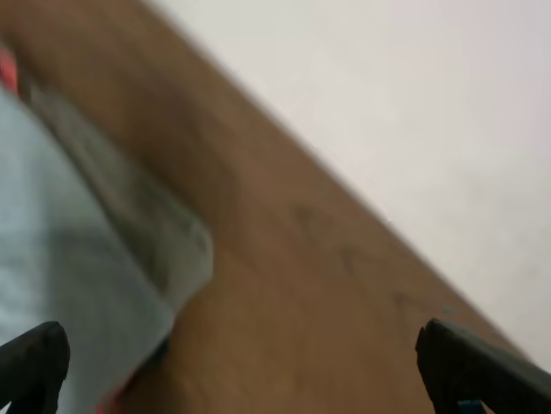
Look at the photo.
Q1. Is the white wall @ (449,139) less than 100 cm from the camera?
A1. yes

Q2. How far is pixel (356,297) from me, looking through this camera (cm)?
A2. 51.3 cm

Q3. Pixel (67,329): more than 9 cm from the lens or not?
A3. yes

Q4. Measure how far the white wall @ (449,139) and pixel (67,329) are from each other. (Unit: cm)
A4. 42.4 cm

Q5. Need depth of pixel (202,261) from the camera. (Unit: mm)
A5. 349 mm

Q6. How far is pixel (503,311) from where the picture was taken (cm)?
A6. 62.0 cm

